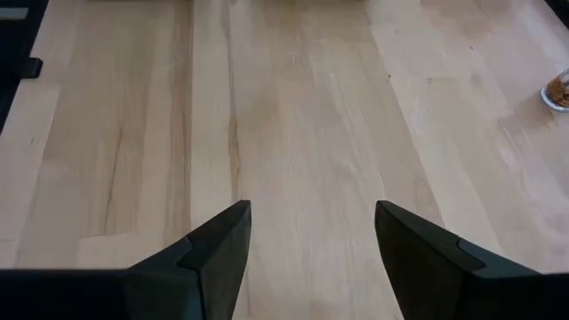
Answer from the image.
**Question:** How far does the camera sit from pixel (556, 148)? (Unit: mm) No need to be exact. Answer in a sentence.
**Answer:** The z-distance from the camera to pixel (556, 148) is 319 millimeters.

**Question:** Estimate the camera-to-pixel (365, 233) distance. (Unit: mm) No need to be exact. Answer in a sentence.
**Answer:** The z-distance from the camera to pixel (365, 233) is 261 millimeters.

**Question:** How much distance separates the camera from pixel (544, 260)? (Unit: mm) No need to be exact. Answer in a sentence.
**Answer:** Along the camera's viewing axis, pixel (544, 260) is 262 millimeters out.

